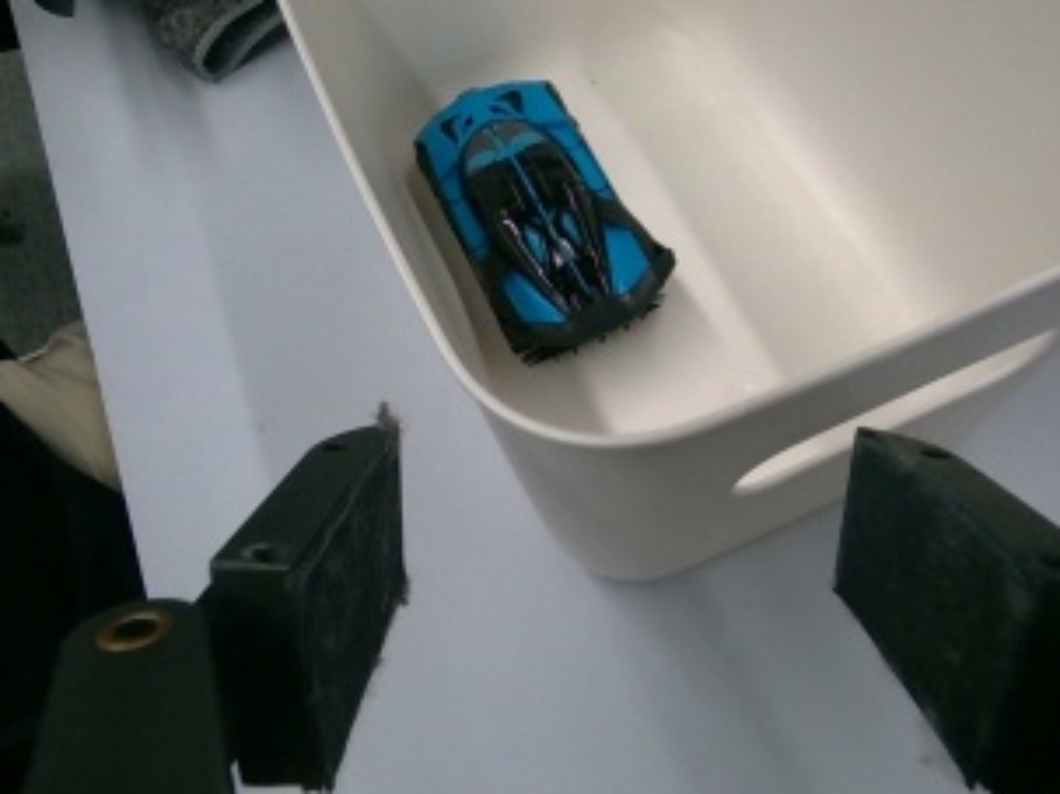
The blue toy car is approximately sixty-one millimetres in width.
